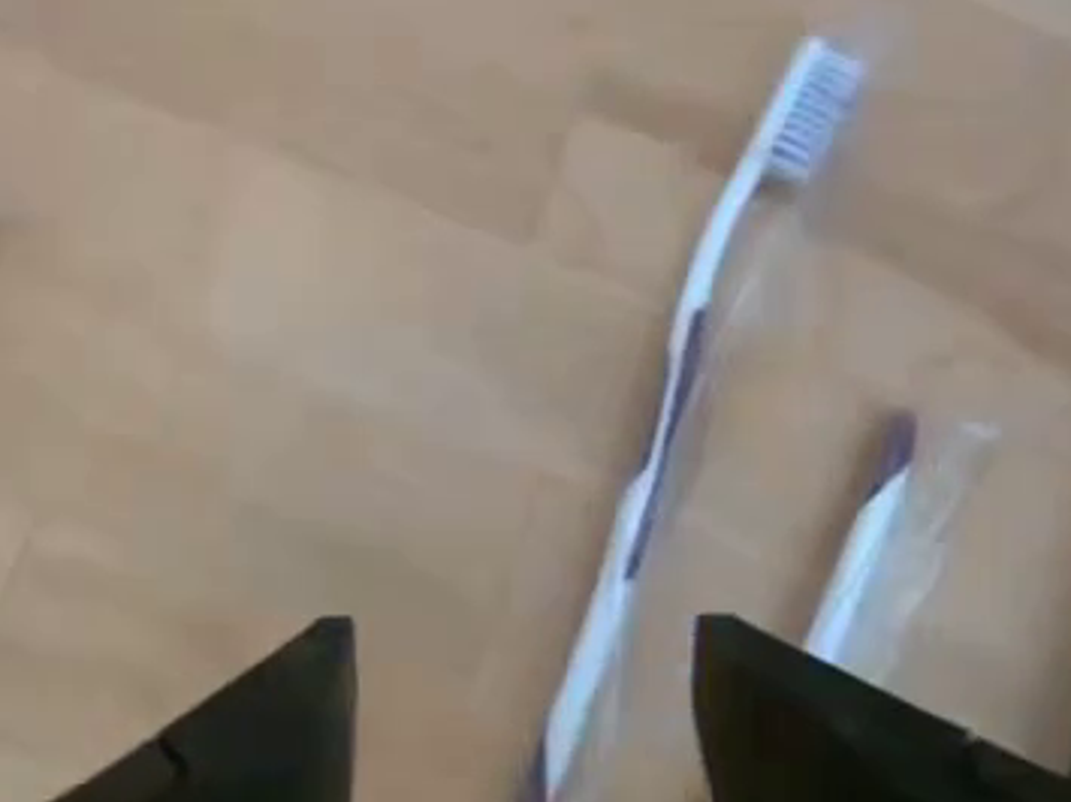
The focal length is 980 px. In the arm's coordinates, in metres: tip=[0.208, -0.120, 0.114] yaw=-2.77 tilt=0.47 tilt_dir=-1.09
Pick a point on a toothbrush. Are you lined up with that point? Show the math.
Toothbrush: at (816, 94)
Going straight down, the gripper lands at: (502, 627)
Error right in the image: about 0.074 m
Error up in the image: about 0.123 m
Image right, in the arm's axes = (cos(yaw), sin(yaw)) = (cos(-2.77), sin(-2.77)) = (-0.932, -0.363)
Image up, in the arm's axes = (-sin(yaw), cos(yaw)) = (0.363, -0.932)
Move = error right * image right + error up * image up = 0.074 * (-0.932, -0.363) + 0.123 * (0.363, -0.932) = (-0.024, -0.141) m
New position = tip + move = (0.208, -0.120) + (-0.024, -0.141) = (0.184, -0.261) m
Length of the move = sqrt((-0.024)^2 + (-0.141)^2) = 0.143 m
Lined up (within 0.02 m)? 0.143 >= 0.02, so no
